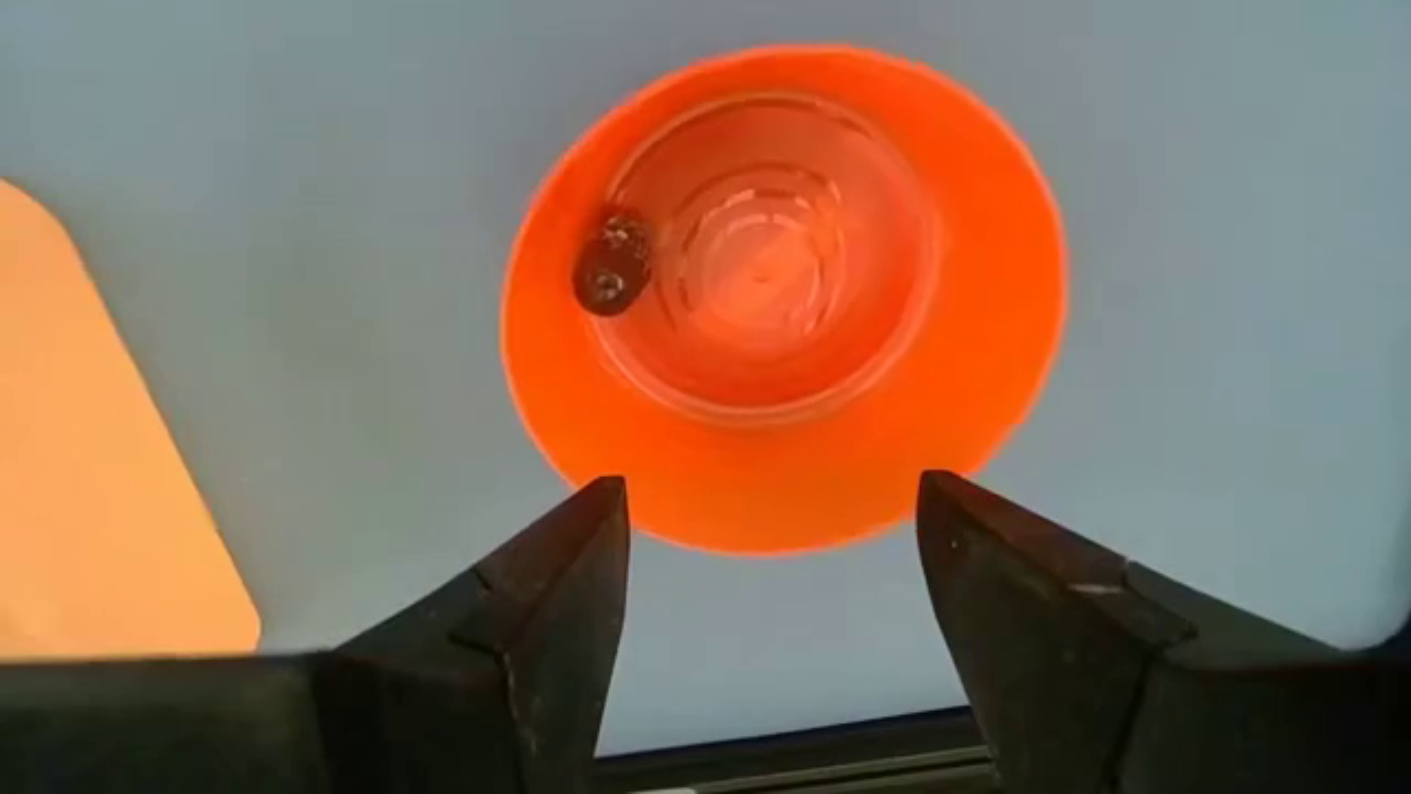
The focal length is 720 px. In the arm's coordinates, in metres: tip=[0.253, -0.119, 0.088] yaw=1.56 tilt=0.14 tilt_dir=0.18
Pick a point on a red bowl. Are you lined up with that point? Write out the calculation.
Red bowl: at (783, 290)
Spot straight below the gripper: (734, 300)
Error right in the image: about 0.013 m
Error up in the image: about 0.003 m
Image right, in the arm's axes = (cos(yaw), sin(yaw)) = (cos(1.56), sin(1.56)) = (0.011, 1.000)
Image up, in the arm's axes = (-sin(yaw), cos(yaw)) = (-1.000, 0.011)
Move = error right * image right + error up * image up = 0.013 * (0.011, 1.000) + 0.003 * (-1.000, 0.011) = (-0.003, 0.013) m
New position = tip + move = (0.253, -0.119) + (-0.003, 0.013) = (0.250, -0.106) m
Length of the move = sqrt((-0.003)^2 + 0.013^2) = 0.013 m
Lined up (within 0.02 m)? 0.013 < 0.02, so yes
